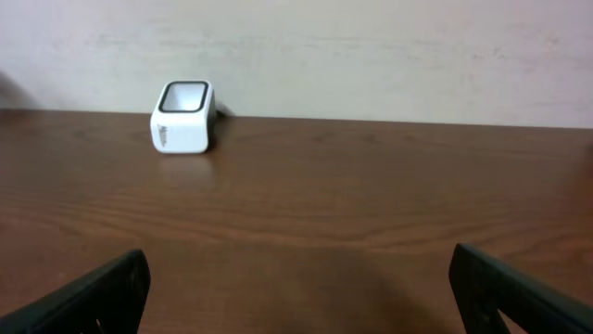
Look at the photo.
### Between the surface at <348, 198> and the surface at <301, 64>, what's closest to the camera?
the surface at <348, 198>

### Between the surface at <283, 299> and the pale wall seen at <372, 46>, what's closest to the camera?
the surface at <283, 299>

### Between the surface at <214, 85> and the surface at <195, 277>, what's closest to the camera?
the surface at <195, 277>

### Between the surface at <510, 274> and the surface at <488, 143>, what's closest to the camera?
the surface at <510, 274>

